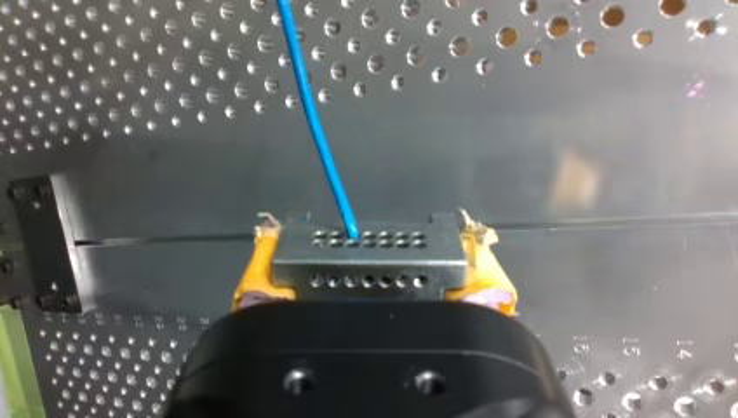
Input: For the log: distance between the small grey multi-hole connector at pixel <366, 253> and the surface at <350, 343>?
(1) 3.5 cm
(2) 6.8 cm
Output: 1
Input: For the log: distance between the surface at <714, 147> and the surface at <383, 112>?
(1) 8.2 cm
(2) 13.5 cm
(3) 22.3 cm
Output: 2
Input: For the log: distance between the surface at <328, 335> and the surface at <375, 63>?
(1) 13.0 cm
(2) 19.1 cm
Output: 2
Input: For the log: distance between the surface at <643, 389> and the surface at <509, 340>?
(1) 17.9 cm
(2) 5.5 cm
(3) 10.0 cm
(4) 32.4 cm
Output: 1
Input: The small grey multi-hole connector at pixel <366, 253> and the surface at <383, 112>: how much farther off is the second one?
(1) 13.7 cm
(2) 29.6 cm
Output: 1
